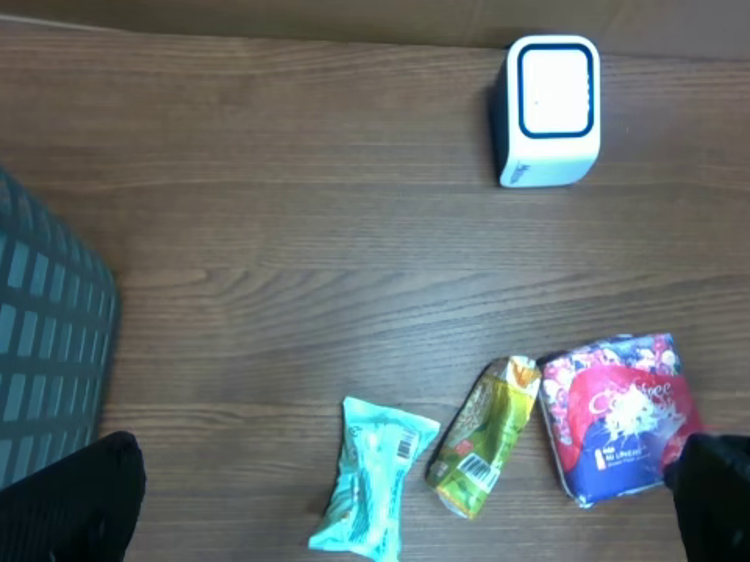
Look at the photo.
Reading across the image the way English is read, which one comes later, the teal packet seen at [389, 436] or the white barcode scanner?
=> the white barcode scanner
If the camera swivels sideways, in which direction, left or right, does the white barcode scanner get centred before it is lost?
=> right
